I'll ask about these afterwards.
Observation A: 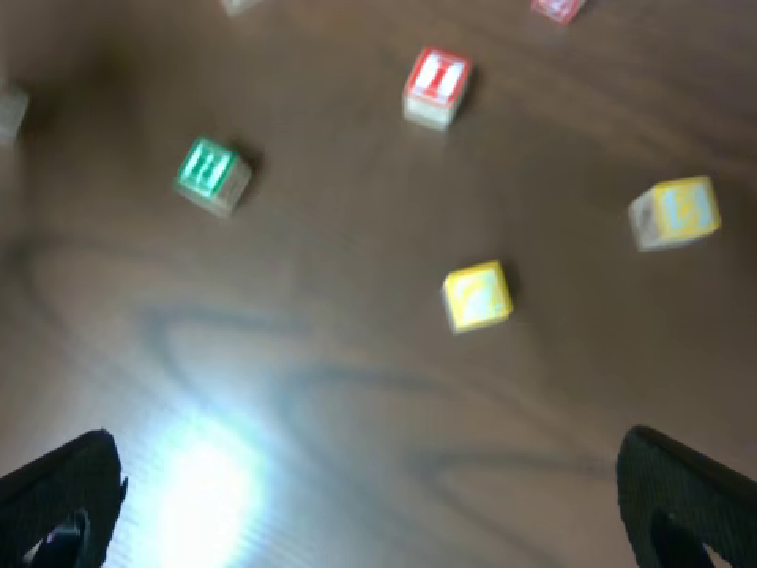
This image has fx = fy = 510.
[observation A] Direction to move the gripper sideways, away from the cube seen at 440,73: left.
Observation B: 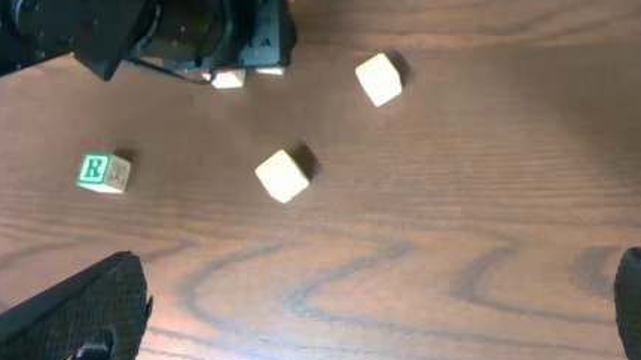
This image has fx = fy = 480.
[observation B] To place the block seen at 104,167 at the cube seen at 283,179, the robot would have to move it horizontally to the right in the image.
